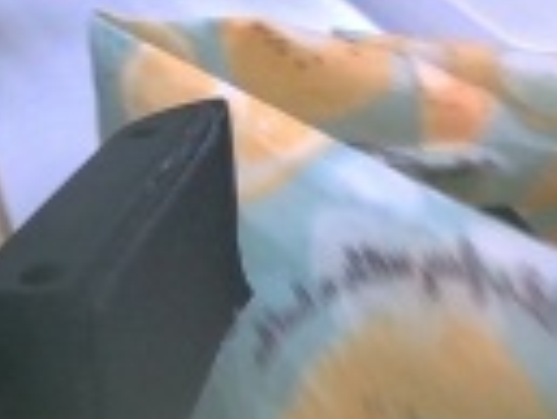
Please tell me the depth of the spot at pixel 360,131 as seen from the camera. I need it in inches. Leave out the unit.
9.7
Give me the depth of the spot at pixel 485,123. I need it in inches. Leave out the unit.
9.7
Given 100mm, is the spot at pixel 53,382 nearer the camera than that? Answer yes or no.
yes
